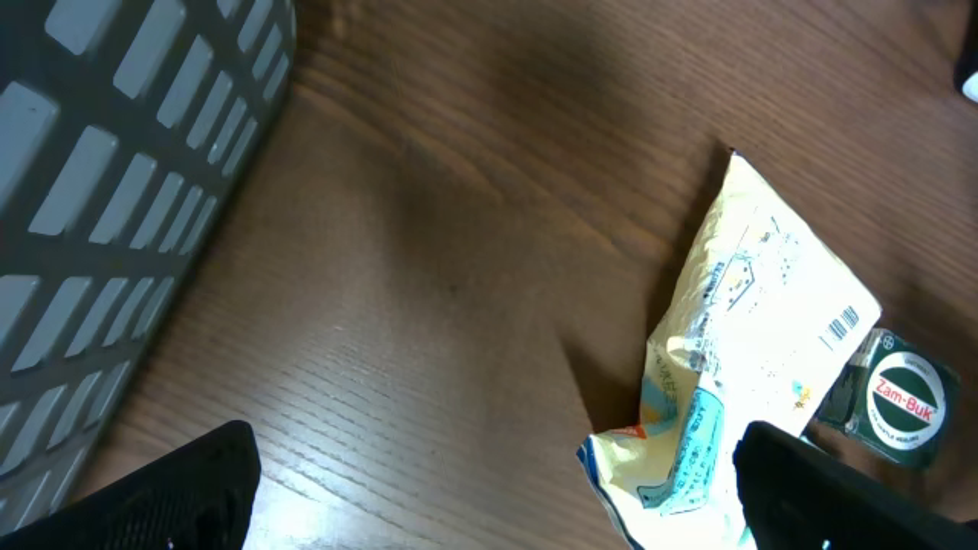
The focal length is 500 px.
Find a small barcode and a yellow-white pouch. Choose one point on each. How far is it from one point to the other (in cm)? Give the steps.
Small barcode: at (844, 323), depth ≈ 26.4 cm
Yellow-white pouch: at (772, 313), depth ≈ 24.9 cm
Gap in the image plane ≈ 4.8 cm
Depth gap = 26.4 - 24.9 = 1.5 cm
Straight-line distance = √(gap in the image plane² + depth gap²) = √(4.8² + 1.5²) = 5.0 cm
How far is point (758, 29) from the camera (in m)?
0.31
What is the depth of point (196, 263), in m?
0.25
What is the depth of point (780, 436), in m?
0.09
